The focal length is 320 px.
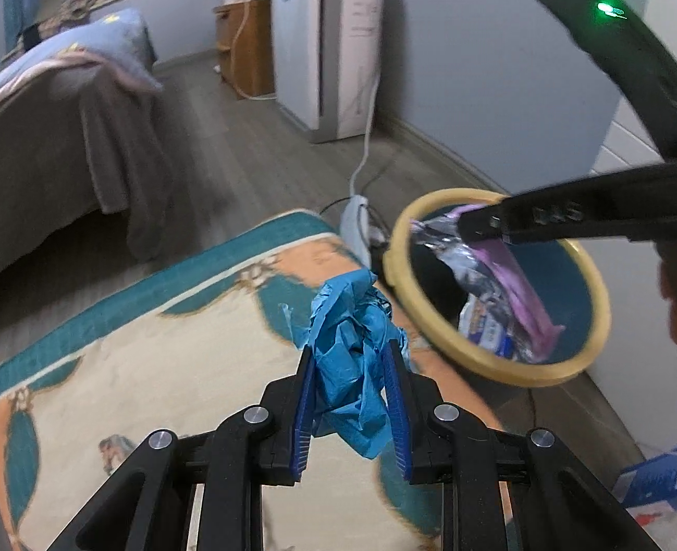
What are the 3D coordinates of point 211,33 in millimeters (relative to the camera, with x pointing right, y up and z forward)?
(-1209, 2225, 2167)

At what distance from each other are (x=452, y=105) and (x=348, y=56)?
0.35 metres

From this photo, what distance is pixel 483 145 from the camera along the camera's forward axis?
28.67 inches

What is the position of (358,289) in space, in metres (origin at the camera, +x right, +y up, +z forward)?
(0.008, -0.006, 0.133)

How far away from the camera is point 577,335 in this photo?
0.906 ft

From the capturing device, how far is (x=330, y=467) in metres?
0.21

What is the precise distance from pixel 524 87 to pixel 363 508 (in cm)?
79.2

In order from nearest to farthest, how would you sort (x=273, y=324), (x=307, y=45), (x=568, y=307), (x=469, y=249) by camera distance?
1. (x=469, y=249)
2. (x=273, y=324)
3. (x=568, y=307)
4. (x=307, y=45)

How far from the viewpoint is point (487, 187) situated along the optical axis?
0.77m

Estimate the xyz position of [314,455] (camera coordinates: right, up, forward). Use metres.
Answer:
(-0.020, -0.134, 0.212)

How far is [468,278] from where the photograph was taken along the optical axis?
17.5 cm

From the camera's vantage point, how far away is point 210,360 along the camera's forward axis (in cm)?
26.2

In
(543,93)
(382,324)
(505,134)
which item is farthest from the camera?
(505,134)

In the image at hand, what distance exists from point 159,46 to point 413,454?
3.29m

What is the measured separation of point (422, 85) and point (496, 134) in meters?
0.30

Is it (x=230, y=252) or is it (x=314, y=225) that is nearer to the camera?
(x=230, y=252)

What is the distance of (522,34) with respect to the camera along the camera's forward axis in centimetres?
46.4

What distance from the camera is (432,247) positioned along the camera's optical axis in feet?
0.62

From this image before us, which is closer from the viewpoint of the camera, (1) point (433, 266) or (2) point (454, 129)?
(1) point (433, 266)

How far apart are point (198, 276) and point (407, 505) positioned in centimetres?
28.1

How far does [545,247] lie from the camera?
36.1cm

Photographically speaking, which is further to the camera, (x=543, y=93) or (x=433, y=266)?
(x=543, y=93)

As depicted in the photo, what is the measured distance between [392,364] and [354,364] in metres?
0.01
